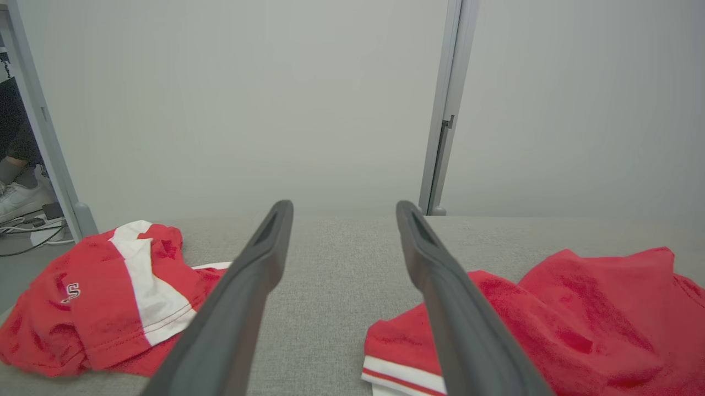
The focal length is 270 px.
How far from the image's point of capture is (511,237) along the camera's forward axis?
412 mm

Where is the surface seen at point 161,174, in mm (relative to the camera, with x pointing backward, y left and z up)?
(-708, 513, 41)

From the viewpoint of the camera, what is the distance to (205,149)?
68.8cm

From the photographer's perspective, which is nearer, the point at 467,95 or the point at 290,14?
the point at 290,14

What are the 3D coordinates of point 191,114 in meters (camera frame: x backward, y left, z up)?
(-0.652, 0.397, 0.185)

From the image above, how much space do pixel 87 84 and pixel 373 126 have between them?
69.8 centimetres

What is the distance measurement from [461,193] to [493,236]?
0.381 meters

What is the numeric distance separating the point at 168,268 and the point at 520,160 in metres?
0.826

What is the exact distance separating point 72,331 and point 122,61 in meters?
0.654

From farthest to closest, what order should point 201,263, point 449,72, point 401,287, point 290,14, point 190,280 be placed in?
point 449,72, point 290,14, point 201,263, point 401,287, point 190,280

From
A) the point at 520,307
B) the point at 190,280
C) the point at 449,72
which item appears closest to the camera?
the point at 520,307

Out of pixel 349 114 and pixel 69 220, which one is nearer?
pixel 349 114

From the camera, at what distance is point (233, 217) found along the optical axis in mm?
469

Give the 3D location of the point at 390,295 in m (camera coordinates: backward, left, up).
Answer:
(-0.291, -0.042, -0.115)

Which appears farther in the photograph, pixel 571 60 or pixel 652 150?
pixel 652 150

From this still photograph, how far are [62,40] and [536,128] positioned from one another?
1180mm

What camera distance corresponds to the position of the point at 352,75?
63.6 cm

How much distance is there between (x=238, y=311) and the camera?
0.064m

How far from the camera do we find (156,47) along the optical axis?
1.936 ft

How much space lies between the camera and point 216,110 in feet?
2.136

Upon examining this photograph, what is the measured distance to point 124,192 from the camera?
72.5 cm

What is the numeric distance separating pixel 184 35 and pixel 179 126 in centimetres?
21.0

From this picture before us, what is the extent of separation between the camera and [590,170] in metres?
0.763
